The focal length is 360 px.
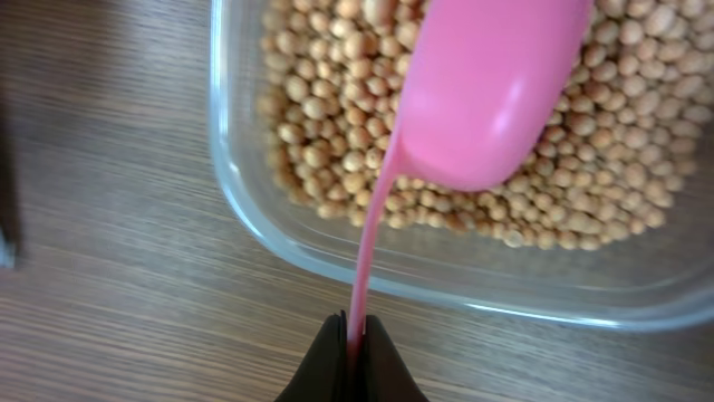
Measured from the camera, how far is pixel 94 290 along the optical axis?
0.220 metres

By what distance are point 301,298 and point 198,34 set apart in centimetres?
14.3

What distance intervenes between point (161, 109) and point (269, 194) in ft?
0.341

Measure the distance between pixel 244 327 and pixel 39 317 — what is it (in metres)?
0.140

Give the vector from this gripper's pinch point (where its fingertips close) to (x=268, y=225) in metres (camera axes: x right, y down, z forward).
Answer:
(-0.025, -0.028, 0.012)

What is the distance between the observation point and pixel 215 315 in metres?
0.216

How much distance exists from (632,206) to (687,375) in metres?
0.142

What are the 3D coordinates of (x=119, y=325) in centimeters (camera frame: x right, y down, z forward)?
(-14.8, 7.9, 22.7)

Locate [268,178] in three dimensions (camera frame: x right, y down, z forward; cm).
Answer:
(-2.6, -0.7, 11.3)

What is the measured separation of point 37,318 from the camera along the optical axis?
234mm

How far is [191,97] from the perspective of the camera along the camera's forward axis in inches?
6.83

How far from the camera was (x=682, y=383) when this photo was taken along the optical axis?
0.634 ft

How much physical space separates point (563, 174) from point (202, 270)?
18.5 cm

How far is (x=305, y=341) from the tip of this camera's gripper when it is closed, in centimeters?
13.2

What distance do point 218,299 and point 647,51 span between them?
0.223 m

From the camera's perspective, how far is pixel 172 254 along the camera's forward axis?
20.5 centimetres

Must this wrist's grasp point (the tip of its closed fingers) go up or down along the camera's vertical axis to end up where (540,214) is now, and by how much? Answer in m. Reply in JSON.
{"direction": "up", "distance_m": 0.030}

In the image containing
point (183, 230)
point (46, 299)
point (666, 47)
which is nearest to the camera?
point (666, 47)

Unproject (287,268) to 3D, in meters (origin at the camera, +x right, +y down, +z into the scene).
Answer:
(-0.036, 0.037, 0.199)

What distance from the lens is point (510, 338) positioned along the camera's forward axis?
0.646 ft

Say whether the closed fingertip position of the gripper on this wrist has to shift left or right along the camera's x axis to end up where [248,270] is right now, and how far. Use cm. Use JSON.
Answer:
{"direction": "left", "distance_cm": 5.8}

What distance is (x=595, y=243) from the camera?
127 millimetres

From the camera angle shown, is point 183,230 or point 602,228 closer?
point 602,228

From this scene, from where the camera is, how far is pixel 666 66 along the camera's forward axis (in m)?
0.111

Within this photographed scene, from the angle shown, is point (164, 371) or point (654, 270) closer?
point (654, 270)

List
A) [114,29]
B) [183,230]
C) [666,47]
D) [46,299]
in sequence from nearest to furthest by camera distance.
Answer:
[666,47], [114,29], [183,230], [46,299]

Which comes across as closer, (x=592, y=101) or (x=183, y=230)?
(x=592, y=101)
